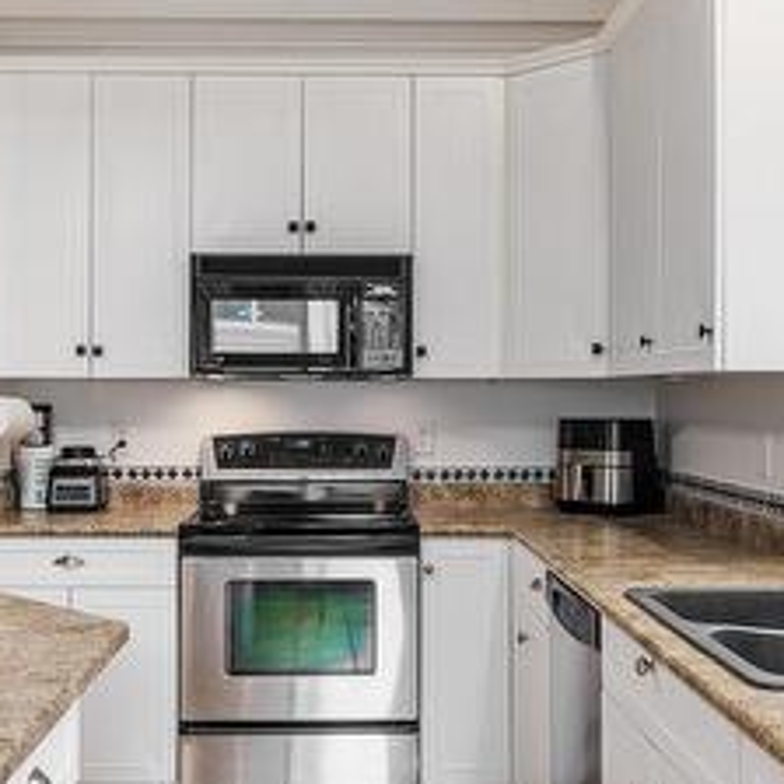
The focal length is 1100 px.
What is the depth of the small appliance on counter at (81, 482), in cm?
363.3
